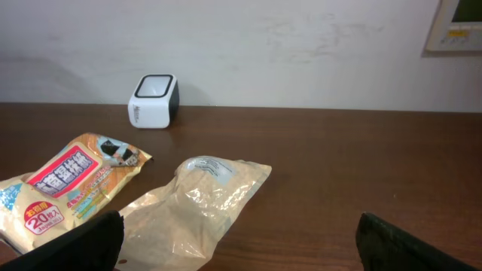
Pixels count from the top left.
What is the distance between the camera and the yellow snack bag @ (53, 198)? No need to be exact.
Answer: 29 centimeters
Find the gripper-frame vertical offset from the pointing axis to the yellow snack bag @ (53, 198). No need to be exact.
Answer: 12 centimeters down
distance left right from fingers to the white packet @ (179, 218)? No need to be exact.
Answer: 7 centimeters to the left
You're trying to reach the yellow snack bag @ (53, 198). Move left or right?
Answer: Left
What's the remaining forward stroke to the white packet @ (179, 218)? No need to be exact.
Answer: 15 centimeters
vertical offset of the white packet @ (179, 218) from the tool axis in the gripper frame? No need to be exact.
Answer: 14 centimeters down
